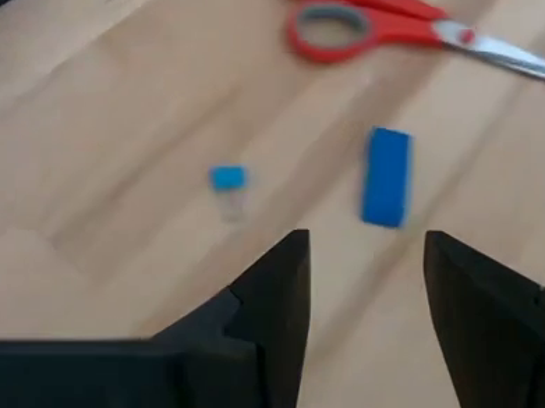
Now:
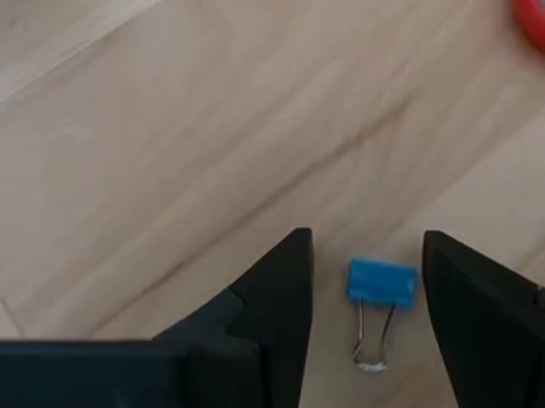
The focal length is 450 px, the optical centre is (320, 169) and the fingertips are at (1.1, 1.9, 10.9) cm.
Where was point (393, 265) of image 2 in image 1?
[233, 166]
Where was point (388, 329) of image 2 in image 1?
[237, 203]
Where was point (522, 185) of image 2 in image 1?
[299, 125]
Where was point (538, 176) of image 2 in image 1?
[307, 119]
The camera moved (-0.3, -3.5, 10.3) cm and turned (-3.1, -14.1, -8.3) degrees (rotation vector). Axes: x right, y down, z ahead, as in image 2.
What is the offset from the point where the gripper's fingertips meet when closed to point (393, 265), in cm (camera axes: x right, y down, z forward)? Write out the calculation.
Match in image 1: (233, 166)
Lens distortion: small
Corrected for the turn = (233, 166) rotated by (3.1, 14.1, 8.3) degrees = (347, 137)
Disparity in y = 137 - 265 = -128 px
Pixels from centre = 137 - 169 = -32 px
Depth = (focal length * move down - pixels from centre * move ahead) / disparity = (450 * (-3.5) - (-32) * 10.3) / (-128) = (-1575 - (-329.6)) / (-128) = -1245.4 / (-128) = 9.7 cm
Right of the camera = (x - centre x) * depth / focal length = (393 - 320) * 9.7 / 450 = 1.6 cm
Down from the camera = (y - centre y) * depth / focal length = (265 - 169) * 9.7 / 450 = 2.1 cm
From the fingertips = (right, down, depth) - fingertips = (1.6, 2.1, 9.7) - (1.1, 1.9, 10.9) = (0.5, 0.2, -1.2) cm
Would the fingertips close on that exact spot? yes
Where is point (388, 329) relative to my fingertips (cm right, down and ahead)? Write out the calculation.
Match in image 1: (237, 203)
Lens distortion: small
Corrected for the turn = (237, 203) rotated by (3.1, 14.1, 8.3) degrees = (346, 174)
Disparity in y = 174 - 329 = -155 px
Pixels from centre = 174 - 169 = 5 px
Depth = (focal length * move down - pixels from centre * move ahead) / disparity = (450 * (-3.5) - 5 * 10.3) / (-155) = (-1575 - 51.5) / (-155) = -1626.5 / (-155) = 10.5 cm
Right of the camera = (x - centre x) * depth / focal length = (388 - 320) * 10.5 / 450 = 1.6 cm
Down from the camera = (y - centre y) * depth / focal length = (329 - 169) * 10.5 / 450 = 3.7 cm
From the fingertips = (right, down, depth) - fingertips = (1.6, 3.7, 10.5) - (1.1, 1.9, 10.9) = (0.5, 1.8, -0.4) cm
Would the fingertips close on that exact spot? maybe
